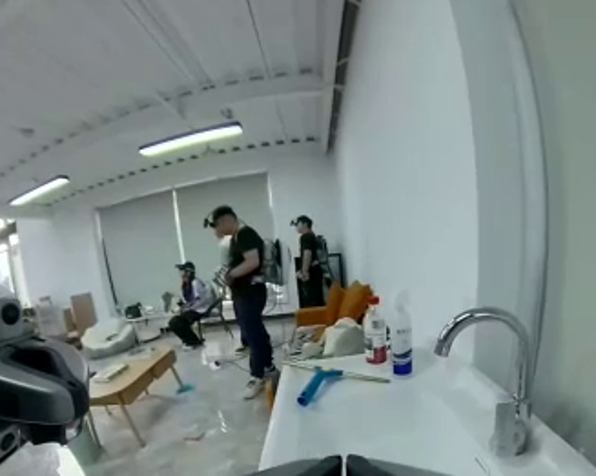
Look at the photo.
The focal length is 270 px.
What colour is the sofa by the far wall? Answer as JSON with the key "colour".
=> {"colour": "orange"}
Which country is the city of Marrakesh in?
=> Marrakesh is in Morocco.
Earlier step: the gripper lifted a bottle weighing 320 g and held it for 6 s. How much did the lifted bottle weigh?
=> The lifted bottle weighed 320 g.
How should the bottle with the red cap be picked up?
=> Grip it gently around the middle of its body and keep it upright so nothing spills.
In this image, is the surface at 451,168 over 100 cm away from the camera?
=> No.
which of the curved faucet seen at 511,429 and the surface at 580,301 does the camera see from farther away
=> The surface at 580,301.
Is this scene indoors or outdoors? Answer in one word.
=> Indoors
